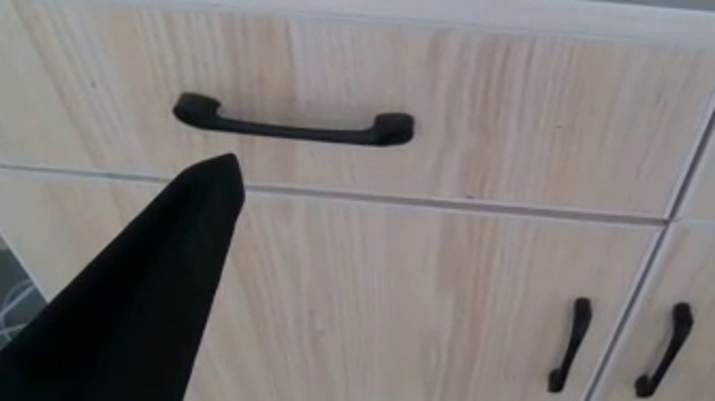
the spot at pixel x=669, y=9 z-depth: 12.2 inches
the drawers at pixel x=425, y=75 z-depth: 14.3 inches
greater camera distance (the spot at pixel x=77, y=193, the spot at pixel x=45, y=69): the spot at pixel x=77, y=193
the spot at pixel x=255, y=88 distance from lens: 15.4 inches
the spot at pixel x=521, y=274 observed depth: 18.7 inches
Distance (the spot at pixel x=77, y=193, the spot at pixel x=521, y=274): 11.5 inches
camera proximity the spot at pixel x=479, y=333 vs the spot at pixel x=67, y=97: the spot at pixel x=67, y=97
